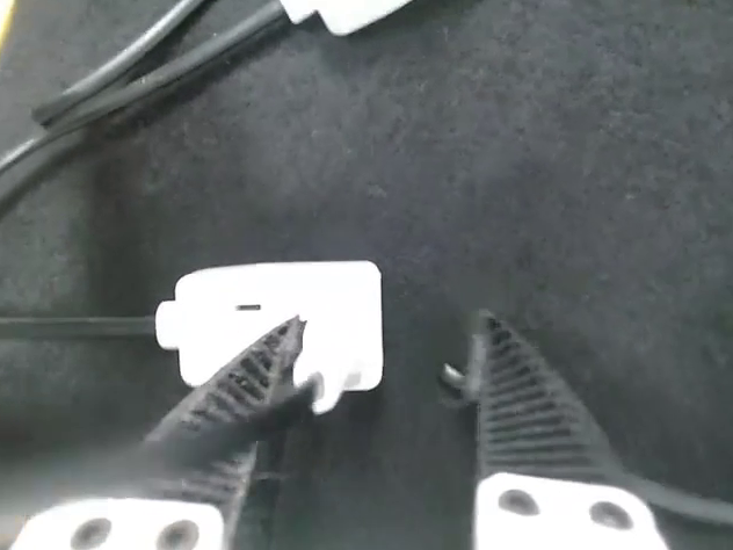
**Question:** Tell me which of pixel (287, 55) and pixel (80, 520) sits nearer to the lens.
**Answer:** pixel (80, 520)

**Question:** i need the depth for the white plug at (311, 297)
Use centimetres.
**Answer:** roughly 13.8 cm

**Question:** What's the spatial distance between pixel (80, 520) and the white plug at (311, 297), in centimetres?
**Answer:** roughly 7.4 cm

